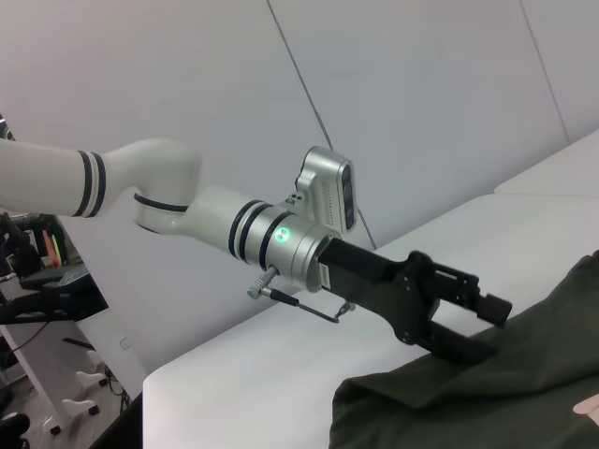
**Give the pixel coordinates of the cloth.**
(487, 393)

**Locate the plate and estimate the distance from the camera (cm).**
Plate not visible

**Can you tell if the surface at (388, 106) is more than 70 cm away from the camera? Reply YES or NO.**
YES

